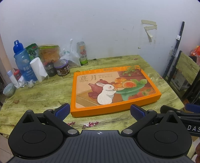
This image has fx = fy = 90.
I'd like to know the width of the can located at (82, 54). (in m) 0.062 metres
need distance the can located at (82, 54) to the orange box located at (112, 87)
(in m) 0.355 metres
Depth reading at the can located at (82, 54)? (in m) 0.624 metres
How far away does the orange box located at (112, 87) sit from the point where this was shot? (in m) 0.408 metres
